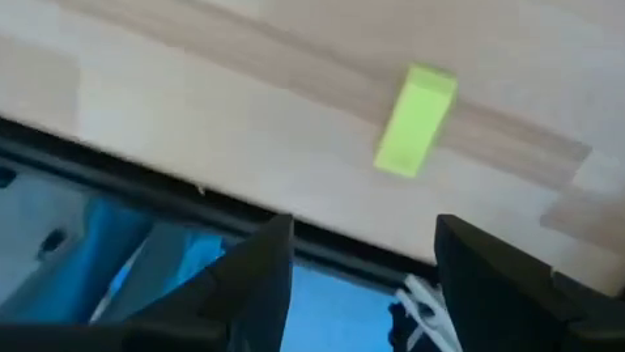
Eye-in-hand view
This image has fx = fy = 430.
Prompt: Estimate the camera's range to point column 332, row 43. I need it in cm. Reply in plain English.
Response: I'd estimate 17.4 cm.

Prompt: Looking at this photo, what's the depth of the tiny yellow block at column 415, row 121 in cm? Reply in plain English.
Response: The depth is 17.9 cm.

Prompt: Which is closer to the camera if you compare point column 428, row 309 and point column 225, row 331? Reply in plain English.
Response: Closer: point column 225, row 331

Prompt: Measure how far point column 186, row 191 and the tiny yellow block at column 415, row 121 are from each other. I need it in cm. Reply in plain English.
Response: Estimated: 12.4 cm.

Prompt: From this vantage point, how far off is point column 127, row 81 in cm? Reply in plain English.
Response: About 19.9 cm.

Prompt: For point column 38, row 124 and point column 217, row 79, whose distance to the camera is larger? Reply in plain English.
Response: Probably point column 38, row 124.

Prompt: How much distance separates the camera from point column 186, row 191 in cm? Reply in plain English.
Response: The camera is 22.8 cm from point column 186, row 191.

